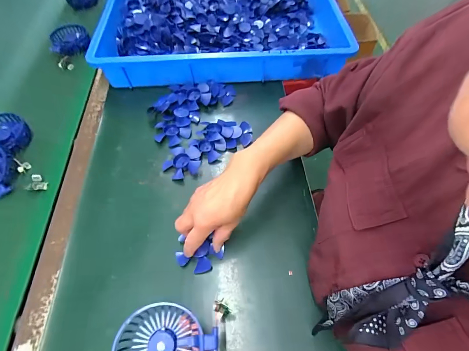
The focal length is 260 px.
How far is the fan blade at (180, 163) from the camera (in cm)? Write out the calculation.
Edge pixels: (163, 163), (201, 163)
True span ≈ 6.9 cm
Span in pixels = 201 − 163 = 38 px
Distance from the camera = focal length × true span ÷ span in pixels = 260 × 6.9 ÷ 38 = 47.2 cm
